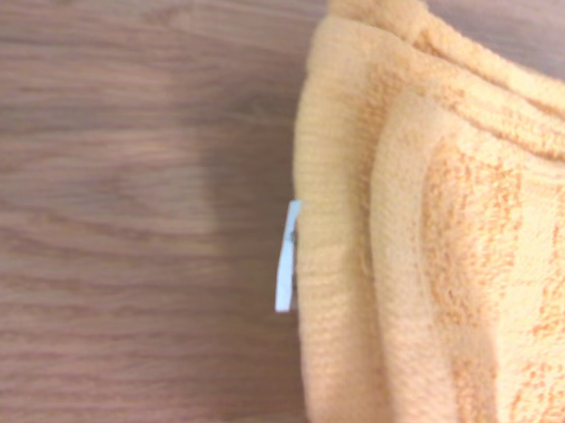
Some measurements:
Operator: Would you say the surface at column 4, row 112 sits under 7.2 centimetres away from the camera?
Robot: No.
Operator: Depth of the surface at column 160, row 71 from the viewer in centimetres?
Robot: I'd estimate 14.1 centimetres.
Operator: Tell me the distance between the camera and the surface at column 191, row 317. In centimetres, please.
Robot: Around 13.6 centimetres.
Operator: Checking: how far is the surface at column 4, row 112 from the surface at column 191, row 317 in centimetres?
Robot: Around 6.4 centimetres.
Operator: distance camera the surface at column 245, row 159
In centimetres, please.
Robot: The surface at column 245, row 159 sits about 14.9 centimetres away.
